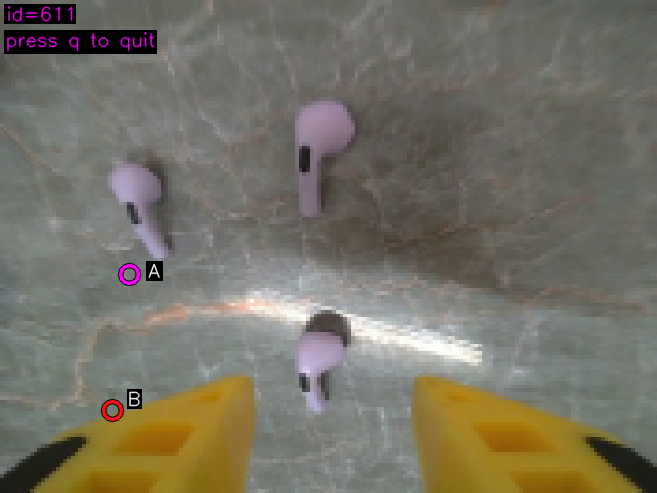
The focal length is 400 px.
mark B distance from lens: 0.168 m.
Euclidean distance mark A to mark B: 0.065 m.
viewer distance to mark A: 0.147 m.
